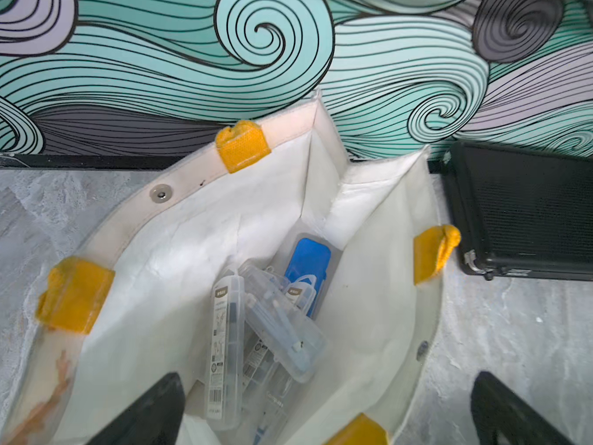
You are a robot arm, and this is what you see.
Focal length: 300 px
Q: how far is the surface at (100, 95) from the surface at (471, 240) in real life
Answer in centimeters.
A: ~54.2cm
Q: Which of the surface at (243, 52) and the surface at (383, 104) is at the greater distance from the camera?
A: It would be the surface at (383, 104).
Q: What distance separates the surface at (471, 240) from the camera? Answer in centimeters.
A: Depth: 41.9cm.
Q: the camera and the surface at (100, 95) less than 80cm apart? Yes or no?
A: Yes.
